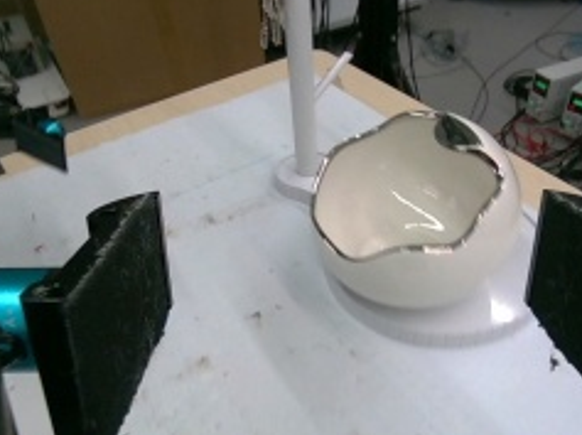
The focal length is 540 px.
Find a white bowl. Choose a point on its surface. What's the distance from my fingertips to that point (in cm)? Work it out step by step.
Where the fingertips would meet: at (348, 286), depth ~ 11.2 cm
White bowl: at (416, 190), depth ~ 39.2 cm
Ahead = object depth - fingertip depth = 39.2 - 11.2 = 28.0 cm
Right of the fingertips ~ 7.2 cm
Down from the fingertips ~ -5.4 cm
Straight-line distance = sqrt(ahead**2 + right**2 + down**2) = sqrt(28.0**2 + 7.2**2 + (-5.4)**2) = 29.4 cm
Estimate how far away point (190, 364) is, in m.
0.356
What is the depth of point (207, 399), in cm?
33.5
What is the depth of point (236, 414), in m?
0.327
